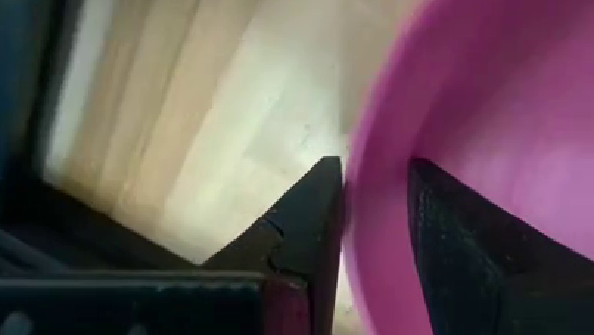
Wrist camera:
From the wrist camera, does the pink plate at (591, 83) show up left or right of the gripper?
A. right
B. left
A

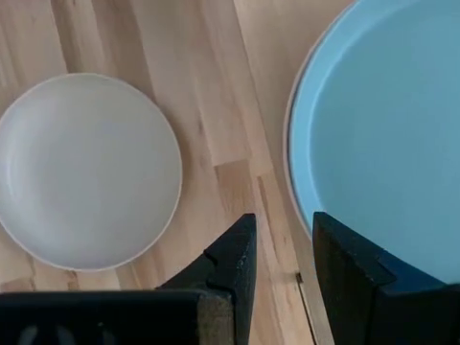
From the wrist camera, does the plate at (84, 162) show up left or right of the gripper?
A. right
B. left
B

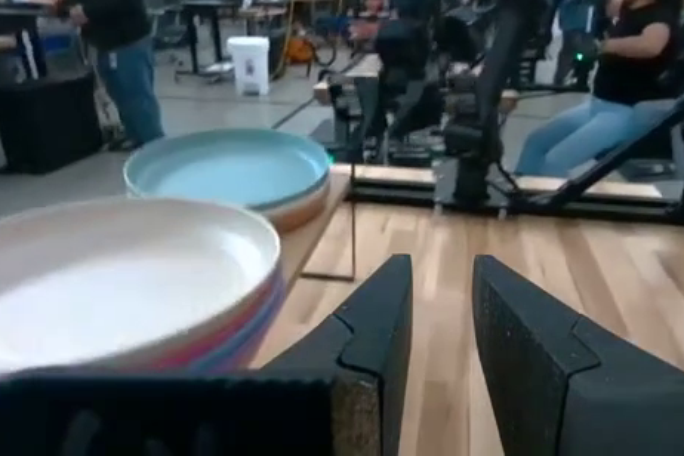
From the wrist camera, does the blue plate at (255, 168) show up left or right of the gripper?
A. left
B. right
A

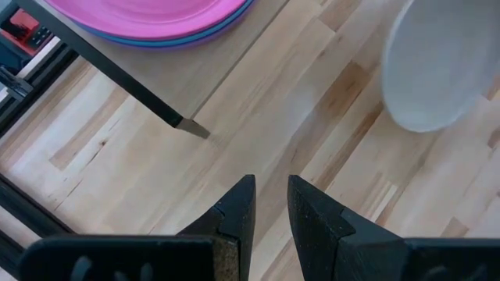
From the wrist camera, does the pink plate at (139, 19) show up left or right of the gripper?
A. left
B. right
A

